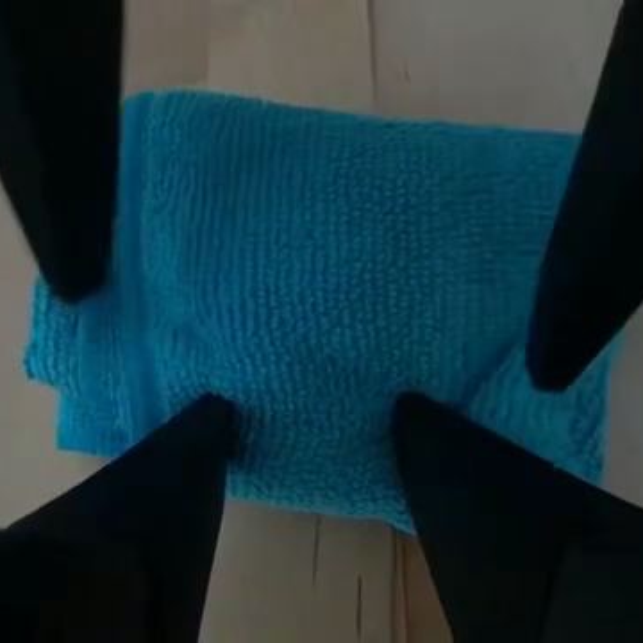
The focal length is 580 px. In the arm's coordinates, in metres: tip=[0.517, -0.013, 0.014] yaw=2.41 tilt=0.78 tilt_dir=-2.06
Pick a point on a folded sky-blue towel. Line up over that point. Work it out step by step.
Folded sky-blue towel: at (320, 268)
Going straight down, the gripper lands at: (326, 428)
Error right in the picture ≈ 0.002 m
Error up in the picture ≈ 0.027 m
Picture right, in the arm's axes = (cos(yaw), sin(yaw)) = (cos(2.41), sin(2.41)) = (-0.744, 0.668)
Picture up, in the arm's axes = (-sin(yaw), cos(yaw)) = (-0.668, -0.744)
Move = error right × picture right + error up × picture up = 0.002 × (-0.744, 0.668) + 0.027 × (-0.668, -0.744) = (-0.020, -0.019) m
Goal = tip + move = (0.517, -0.013) + (-0.020, -0.019) = (0.497, -0.032) m
Length of the move = √((-0.020)² + (-0.019)²) = 0.028 m
Lined up to begin with (within 0.02 m)? 0.028 ≥ 0.02, so no
